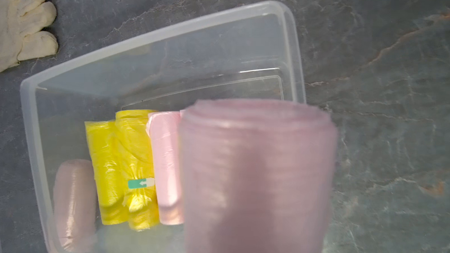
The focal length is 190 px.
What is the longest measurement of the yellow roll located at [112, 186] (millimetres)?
120
